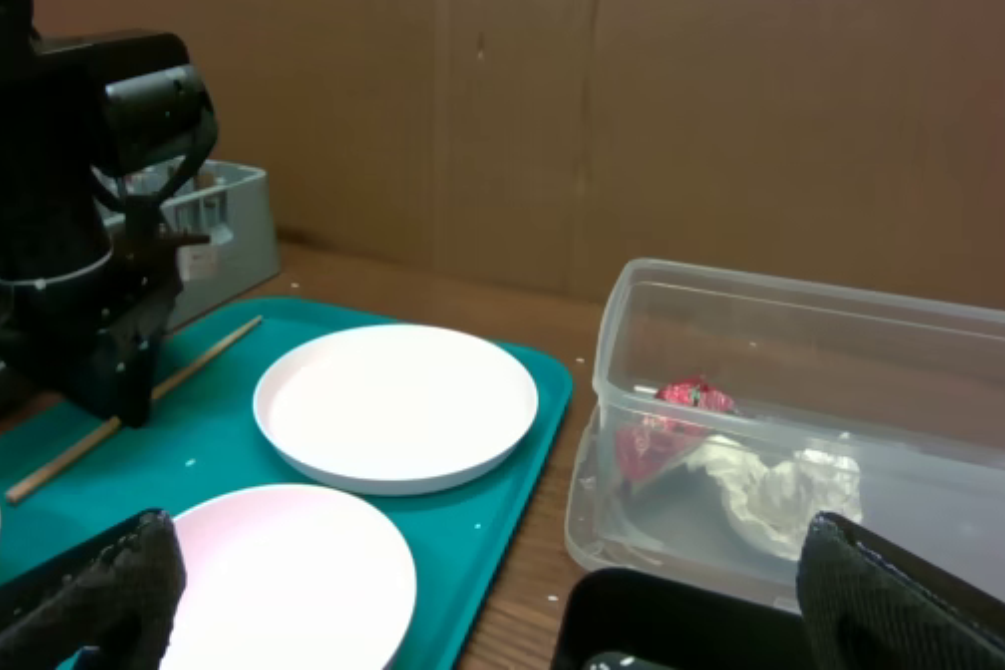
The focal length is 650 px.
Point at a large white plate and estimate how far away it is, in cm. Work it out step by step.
Pixel: (393, 403)
Edge pixels: (254, 409), (535, 409)
Span in the image = 535 - 254 = 281 px
Actual span: about 17.9 cm
Depth = focal length * actual span / span in the image = 650 * 17.9 / 281 = 41.4 cm
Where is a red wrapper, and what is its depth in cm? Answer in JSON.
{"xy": [655, 441], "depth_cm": 30.2}
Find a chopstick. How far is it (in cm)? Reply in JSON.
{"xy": [104, 431], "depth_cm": 40.3}
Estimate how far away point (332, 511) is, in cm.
30.1
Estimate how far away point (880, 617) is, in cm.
7.6
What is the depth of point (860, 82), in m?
0.492
